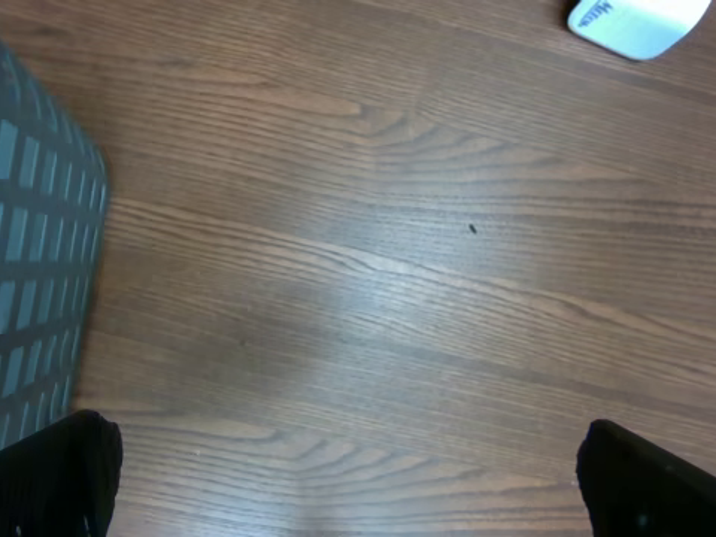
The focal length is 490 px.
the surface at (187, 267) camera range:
39.2 cm
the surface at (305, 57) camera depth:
40.6 cm
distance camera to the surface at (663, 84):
44.5 cm
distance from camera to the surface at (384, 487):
40.9 cm
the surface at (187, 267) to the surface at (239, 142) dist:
11.2 cm
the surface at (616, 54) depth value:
43.9 cm
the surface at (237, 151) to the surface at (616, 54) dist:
34.9 cm
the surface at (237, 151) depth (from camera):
39.8 cm
